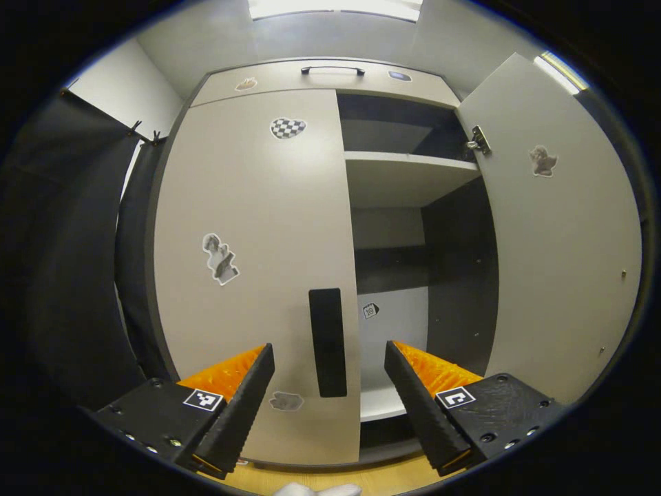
From the camera, how far is the surface at 357,397 in centimetres? Digits only. Answer: 23
Estimate depth: the surface at 337,342. In centimetres, please. Digits only. Answer: 21
Depth-wise, the surface at 398,264 or the black vertical handle seen at 327,342: which comes first? Answer: black vertical handle seen at 327,342
For my depth test, please say which of the surface at 374,404 and the surface at 247,94 is the farther object. Answer: surface at 374,404
If I'm looking through this camera, how far away is the surface at 193,110 in centimetres? Digits only. Answer: 24
How much distance separates the camera from the surface at 202,295 in centimetres? Digits only. Answer: 22
